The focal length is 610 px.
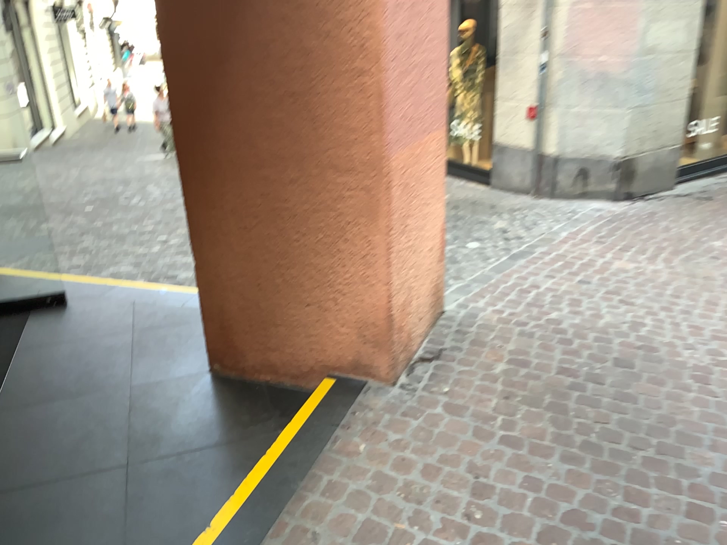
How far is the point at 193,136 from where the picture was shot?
254 centimetres

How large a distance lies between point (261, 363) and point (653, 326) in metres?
2.16

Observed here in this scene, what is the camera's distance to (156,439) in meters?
2.60

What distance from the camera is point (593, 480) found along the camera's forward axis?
7.00 ft

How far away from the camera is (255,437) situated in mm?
2578

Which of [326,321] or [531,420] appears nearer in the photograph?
[531,420]

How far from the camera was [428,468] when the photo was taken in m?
2.19

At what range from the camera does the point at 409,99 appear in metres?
2.63

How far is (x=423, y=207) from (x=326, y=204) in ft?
2.44

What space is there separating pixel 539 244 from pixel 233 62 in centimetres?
321

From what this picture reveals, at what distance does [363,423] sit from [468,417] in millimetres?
438

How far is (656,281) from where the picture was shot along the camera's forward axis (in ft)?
13.2

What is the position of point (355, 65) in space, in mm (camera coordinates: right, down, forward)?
(-8, -755, 2207)

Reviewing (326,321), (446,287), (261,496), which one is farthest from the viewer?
(446,287)

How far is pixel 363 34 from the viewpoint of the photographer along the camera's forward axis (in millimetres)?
2168

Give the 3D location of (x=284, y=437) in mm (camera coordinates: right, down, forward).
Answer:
(-286, 640, 2365)

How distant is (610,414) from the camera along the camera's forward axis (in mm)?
2533

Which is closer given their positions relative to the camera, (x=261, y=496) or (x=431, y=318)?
(x=261, y=496)

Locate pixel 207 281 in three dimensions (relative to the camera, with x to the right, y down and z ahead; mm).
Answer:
(-695, 38, 2812)

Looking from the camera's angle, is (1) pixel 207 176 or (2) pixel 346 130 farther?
(1) pixel 207 176

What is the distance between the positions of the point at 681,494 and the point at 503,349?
117cm

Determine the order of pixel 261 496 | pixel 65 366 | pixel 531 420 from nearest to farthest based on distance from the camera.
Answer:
pixel 261 496 < pixel 531 420 < pixel 65 366

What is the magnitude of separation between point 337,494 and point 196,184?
1.42m
